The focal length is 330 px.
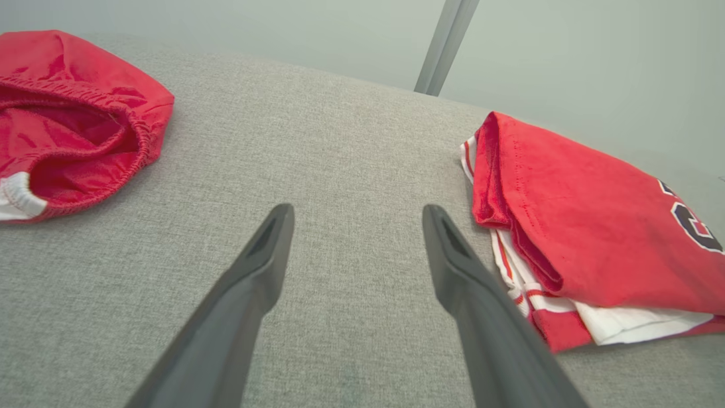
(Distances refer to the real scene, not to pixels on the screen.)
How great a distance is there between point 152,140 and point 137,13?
25.05 inches

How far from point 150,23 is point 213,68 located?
471 millimetres

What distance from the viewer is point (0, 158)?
163 millimetres

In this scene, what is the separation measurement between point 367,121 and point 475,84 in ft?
1.843

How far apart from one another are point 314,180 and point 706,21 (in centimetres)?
99.1

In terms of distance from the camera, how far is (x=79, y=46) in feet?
0.769

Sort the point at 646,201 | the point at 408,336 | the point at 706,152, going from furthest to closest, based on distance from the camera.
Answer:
the point at 706,152 → the point at 646,201 → the point at 408,336

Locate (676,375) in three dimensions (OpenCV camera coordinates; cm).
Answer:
(20.0, 10.9, 20.6)

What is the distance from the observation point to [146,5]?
2.023ft

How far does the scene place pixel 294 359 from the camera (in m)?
0.157

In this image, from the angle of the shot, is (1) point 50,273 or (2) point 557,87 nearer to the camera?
(1) point 50,273

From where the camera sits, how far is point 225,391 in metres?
0.062

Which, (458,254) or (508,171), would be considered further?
(508,171)

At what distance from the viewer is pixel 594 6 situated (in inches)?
26.33

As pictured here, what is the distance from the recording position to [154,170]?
210 millimetres

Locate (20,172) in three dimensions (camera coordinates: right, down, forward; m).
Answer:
(-0.168, -0.015, 0.145)

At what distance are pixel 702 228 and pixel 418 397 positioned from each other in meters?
0.275

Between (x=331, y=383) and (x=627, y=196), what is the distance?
261 mm

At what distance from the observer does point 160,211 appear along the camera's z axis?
18.9 cm

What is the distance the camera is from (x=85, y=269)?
15.7cm

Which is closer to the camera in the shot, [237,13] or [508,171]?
[508,171]

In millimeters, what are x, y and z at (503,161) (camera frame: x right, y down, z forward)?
(109, -33, 254)

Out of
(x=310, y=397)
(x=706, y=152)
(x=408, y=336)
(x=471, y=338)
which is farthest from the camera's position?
(x=706, y=152)
